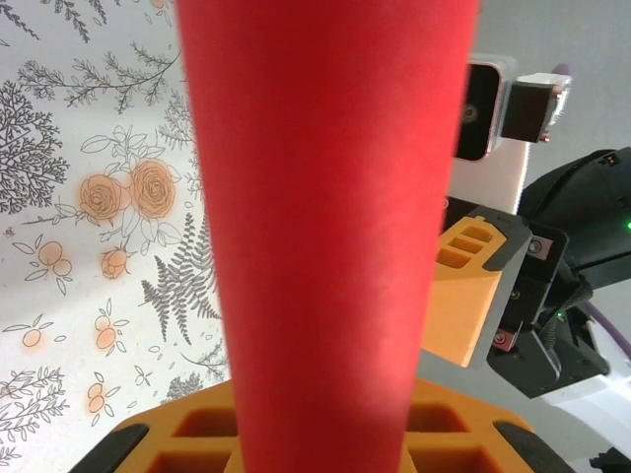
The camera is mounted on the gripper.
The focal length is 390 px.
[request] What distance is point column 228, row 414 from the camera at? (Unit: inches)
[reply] 2.8in
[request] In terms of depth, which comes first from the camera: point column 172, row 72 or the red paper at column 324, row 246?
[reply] the red paper at column 324, row 246
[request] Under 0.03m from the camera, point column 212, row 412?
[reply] no
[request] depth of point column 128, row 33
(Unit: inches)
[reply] 9.5in
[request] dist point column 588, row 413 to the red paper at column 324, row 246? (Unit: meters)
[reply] 0.330m
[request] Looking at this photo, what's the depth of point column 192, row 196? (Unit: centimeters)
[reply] 29.8cm
